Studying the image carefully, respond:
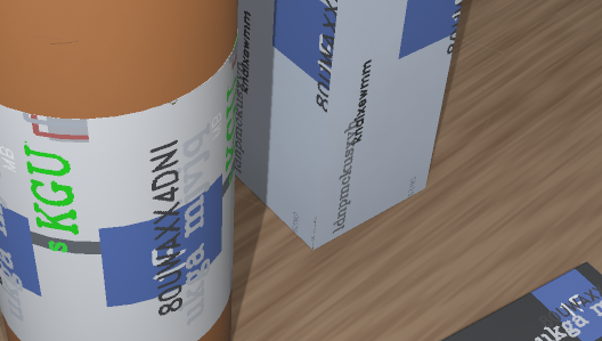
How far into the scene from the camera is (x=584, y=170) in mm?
505

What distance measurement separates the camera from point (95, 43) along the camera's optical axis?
10.23 inches

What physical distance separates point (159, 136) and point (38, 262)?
6.6 centimetres

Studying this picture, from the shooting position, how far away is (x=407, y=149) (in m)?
0.457

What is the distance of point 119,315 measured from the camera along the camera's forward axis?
0.335 meters

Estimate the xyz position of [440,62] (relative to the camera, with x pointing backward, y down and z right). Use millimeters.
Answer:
(-432, -46, 59)

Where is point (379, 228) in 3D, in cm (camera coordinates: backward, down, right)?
(-46.8, 2.6, 3.6)

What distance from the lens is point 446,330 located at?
42.8 cm

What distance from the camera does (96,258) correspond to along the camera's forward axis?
1.031 ft

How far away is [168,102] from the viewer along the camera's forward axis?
0.283 metres

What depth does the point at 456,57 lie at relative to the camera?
1.860 feet

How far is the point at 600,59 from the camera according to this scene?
0.573 meters

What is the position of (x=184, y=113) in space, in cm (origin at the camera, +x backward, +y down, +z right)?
(-29.0, -1.6, -3.3)
